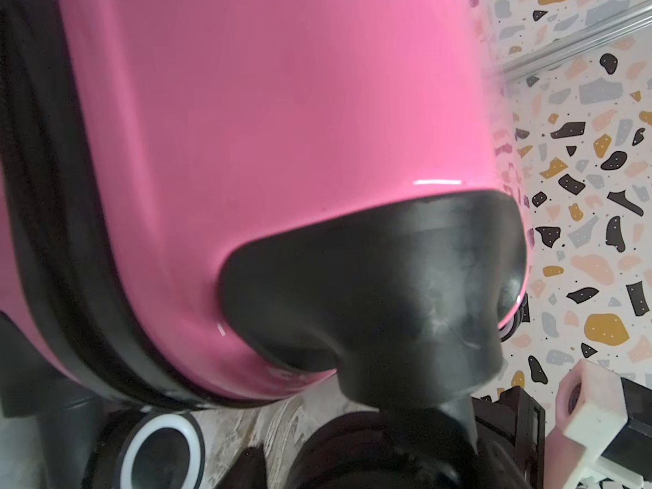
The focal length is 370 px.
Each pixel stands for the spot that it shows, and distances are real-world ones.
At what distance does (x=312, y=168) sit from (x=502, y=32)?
2.451 feet

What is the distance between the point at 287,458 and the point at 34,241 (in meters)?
0.288

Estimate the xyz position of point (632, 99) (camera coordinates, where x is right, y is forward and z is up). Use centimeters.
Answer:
(56.2, 60.8, 24.9)

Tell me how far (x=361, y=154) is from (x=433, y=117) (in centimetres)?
1.4

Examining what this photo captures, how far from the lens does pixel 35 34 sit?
0.273 feet

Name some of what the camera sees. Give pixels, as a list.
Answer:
- wheel (367,471)

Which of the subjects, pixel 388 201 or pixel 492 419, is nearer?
pixel 388 201

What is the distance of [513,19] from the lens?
2.009 feet

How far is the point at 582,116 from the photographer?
25.76 inches

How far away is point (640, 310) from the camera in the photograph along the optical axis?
0.565m

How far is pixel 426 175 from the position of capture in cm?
6.2

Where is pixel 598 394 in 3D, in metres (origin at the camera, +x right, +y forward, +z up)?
(0.133, 0.160, -0.068)

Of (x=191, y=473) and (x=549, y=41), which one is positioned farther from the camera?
(x=549, y=41)

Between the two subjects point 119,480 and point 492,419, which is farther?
point 492,419

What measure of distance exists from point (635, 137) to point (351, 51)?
78.9 cm

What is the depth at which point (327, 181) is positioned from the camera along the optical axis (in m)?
0.064

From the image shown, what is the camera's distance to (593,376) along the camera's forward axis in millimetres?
168

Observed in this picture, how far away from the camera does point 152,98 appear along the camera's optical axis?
0.073 m
